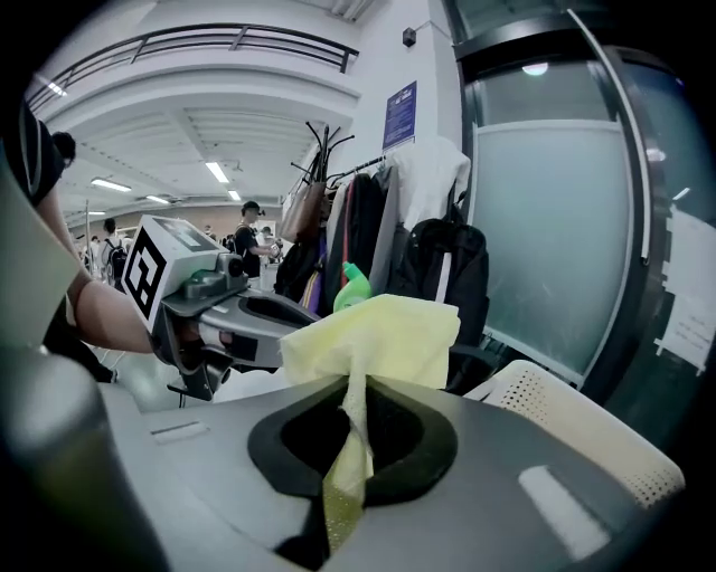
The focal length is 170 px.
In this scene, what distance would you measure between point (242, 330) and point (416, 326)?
130mm

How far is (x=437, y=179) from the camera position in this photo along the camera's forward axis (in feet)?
1.71

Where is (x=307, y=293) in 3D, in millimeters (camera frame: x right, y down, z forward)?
(-268, 23, 886)

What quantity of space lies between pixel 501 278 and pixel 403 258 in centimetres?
69.6

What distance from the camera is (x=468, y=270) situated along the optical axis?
0.43m

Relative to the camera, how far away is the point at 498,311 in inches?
30.80

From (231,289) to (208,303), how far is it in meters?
0.03

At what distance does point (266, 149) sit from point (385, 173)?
9.751 ft

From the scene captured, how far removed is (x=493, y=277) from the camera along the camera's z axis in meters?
0.80

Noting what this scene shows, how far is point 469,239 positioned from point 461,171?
266mm

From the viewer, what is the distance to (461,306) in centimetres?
41.6

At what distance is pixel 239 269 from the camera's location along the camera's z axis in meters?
0.15

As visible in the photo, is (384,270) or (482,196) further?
(482,196)

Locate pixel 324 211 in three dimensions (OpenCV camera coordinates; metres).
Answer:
(-0.179, -0.433, 0.886)

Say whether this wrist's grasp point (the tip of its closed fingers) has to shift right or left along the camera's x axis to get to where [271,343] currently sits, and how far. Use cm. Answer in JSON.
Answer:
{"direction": "left", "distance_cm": 5.3}

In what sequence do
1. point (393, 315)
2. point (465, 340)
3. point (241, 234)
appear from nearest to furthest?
point (393, 315) < point (465, 340) < point (241, 234)

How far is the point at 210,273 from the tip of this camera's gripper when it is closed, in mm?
141

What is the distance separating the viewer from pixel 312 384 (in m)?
0.09

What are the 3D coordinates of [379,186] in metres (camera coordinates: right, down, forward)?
(0.100, -0.455, 0.673)

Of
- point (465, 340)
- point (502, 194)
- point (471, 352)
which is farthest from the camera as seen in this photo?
point (502, 194)

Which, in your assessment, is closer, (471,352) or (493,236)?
(471,352)

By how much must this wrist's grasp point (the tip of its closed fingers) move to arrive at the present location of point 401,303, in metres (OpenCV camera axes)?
(0.043, -0.041, 0.030)

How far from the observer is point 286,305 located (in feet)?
0.51

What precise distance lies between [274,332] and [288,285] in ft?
2.86

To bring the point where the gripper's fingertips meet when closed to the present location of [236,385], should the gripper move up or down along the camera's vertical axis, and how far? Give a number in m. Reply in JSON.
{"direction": "down", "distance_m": 0.152}

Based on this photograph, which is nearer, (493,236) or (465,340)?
(465,340)

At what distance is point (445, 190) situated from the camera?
517 mm
